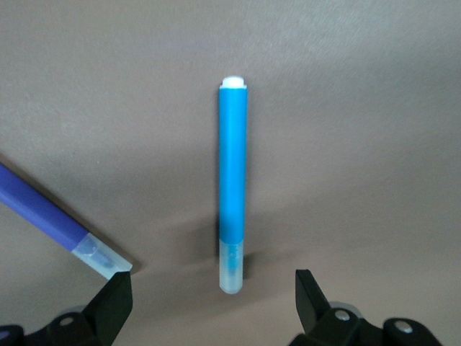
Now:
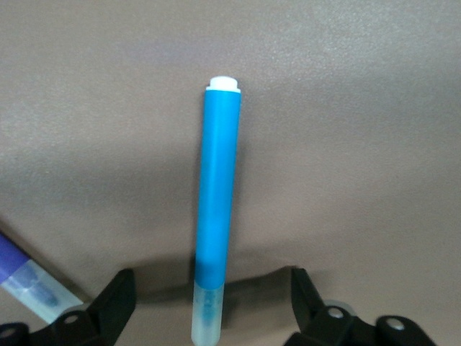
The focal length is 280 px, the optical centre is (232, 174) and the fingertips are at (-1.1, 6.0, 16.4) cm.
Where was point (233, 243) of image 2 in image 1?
[248, 208]
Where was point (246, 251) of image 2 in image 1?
[259, 214]
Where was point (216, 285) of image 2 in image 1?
[237, 240]
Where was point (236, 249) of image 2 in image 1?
[251, 212]
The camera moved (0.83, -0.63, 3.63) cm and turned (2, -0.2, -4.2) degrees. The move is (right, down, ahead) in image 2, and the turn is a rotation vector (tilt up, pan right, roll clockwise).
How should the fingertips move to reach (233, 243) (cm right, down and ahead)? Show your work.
Match in image 1: (248, 208)
Lens distortion: small
With the camera's turn undone = (248, 208) rotated by (-2, 0.2, 4.2) degrees = (246, 219)
Parallax in y = 219 − 243 = -24 px
Pixels from centre = 219 − 174 = 45 px
Depth = (focal length × move down − pixels from centre × move ahead) / parallax = (280 × (-0.63) − 45 × 3.63) / (-24) = (-176.4 − 163.35) / (-24) = -339.75 / (-24) = 14.2 cm
Right of the camera = (x − centre x) × depth / focal length = (233 − 232) × 14.2 / 280 = 0.1 cm
Down from the camera = (y − centre y) × depth / focal length = (243 − 174) × 14.2 / 280 = 3.5 cm
Offset = (right, down, depth) − fingertips = (0.1, 3.5, 14.2) − (-1.1, 6.0, 16.4) = (1.2, -2.5, -2.2) cm
If I closed now, would that point be between the fingertips? no
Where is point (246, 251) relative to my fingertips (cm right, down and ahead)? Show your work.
Match in image 1: (259, 214)
Lens distortion: small
With the camera's turn undone = (259, 214) rotated by (-2, 0.2, 4.2) degrees = (257, 226)
Parallax in y = 226 − 251 = -25 px
Pixels from centre = 226 − 174 = 52 px
Depth = (focal length × move down − pixels from centre × move ahead) / parallax = (280 × (-0.63) − 52 × 3.63) / (-25) = (-176.4 − 188.76) / (-25) = -365.16 / (-25) = 14.6 cm
Right of the camera = (x − centre x) × depth / focal length = (246 − 232) × 14.6 / 280 = 0.7 cm
Down from the camera = (y − centre y) × depth / focal length = (251 − 174) × 14.6 / 280 = 4.0 cm
Offset = (right, down, depth) − fingertips = (0.7, 4.0, 14.6) − (-1.1, 6.0, 16.4) = (1.8, -2.0, -1.8) cm
If I closed now, would that point be between the fingertips? no
